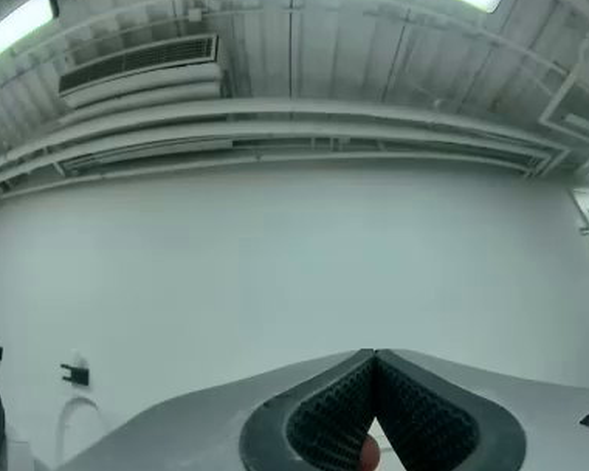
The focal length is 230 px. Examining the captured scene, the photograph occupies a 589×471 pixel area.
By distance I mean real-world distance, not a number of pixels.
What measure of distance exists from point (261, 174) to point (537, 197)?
266.2 centimetres

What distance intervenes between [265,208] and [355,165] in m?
0.783

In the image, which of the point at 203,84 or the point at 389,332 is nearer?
the point at 389,332

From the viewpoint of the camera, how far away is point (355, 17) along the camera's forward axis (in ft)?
3.648

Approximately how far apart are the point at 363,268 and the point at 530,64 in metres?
2.163

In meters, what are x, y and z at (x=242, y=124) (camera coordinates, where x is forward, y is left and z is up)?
(1.478, 0.357, 0.704)

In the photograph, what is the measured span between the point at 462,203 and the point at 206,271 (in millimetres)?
1903

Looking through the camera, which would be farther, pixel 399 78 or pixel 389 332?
pixel 399 78

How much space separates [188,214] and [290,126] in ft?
2.943

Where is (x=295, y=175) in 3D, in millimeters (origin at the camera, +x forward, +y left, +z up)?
(1737, 3, 441)

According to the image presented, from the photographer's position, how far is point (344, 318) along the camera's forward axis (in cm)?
120.7

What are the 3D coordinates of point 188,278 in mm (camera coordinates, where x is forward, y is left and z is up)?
(1404, 634, -246)

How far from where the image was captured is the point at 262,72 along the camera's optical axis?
4.890 feet

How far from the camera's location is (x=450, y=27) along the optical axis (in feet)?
3.304

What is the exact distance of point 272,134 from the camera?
5.338ft

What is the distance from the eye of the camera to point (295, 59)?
1.398m

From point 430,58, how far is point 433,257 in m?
1.453

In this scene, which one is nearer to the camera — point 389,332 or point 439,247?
point 389,332

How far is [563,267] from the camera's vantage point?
1.139 m

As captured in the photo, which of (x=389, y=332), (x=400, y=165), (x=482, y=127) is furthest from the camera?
(x=400, y=165)

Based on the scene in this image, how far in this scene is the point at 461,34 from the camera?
1026 mm

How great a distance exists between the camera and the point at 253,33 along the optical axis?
1.257 m

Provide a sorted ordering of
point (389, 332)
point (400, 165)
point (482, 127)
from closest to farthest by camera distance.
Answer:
point (389, 332) < point (482, 127) < point (400, 165)
